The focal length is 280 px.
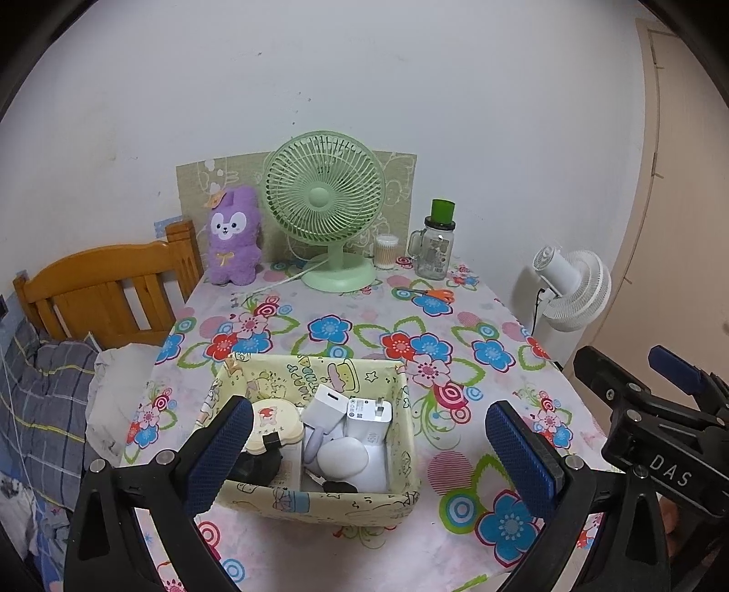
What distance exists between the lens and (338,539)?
0.22m

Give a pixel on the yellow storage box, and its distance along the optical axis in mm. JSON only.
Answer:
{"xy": [315, 501], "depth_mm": 171}

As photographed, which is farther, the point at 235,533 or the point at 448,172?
the point at 448,172

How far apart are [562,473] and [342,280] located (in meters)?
0.57

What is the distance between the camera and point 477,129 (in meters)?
0.58

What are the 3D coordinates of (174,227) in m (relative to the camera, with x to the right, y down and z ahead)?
(-0.473, -0.223, 0.542)

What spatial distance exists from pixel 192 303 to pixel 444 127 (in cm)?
74.1

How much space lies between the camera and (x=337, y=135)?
38.2 cm

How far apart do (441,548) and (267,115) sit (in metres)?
0.81

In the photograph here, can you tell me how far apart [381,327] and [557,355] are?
130.0 centimetres

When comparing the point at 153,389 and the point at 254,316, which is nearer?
the point at 153,389

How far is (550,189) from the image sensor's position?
0.71m

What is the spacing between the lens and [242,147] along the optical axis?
51.9 centimetres

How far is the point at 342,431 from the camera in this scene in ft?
1.04

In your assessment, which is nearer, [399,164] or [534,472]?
[534,472]

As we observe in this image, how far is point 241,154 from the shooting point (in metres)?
0.53

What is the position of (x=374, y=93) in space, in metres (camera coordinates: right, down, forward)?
(0.017, -0.526, 0.498)

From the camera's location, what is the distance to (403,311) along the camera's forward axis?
0.55 meters
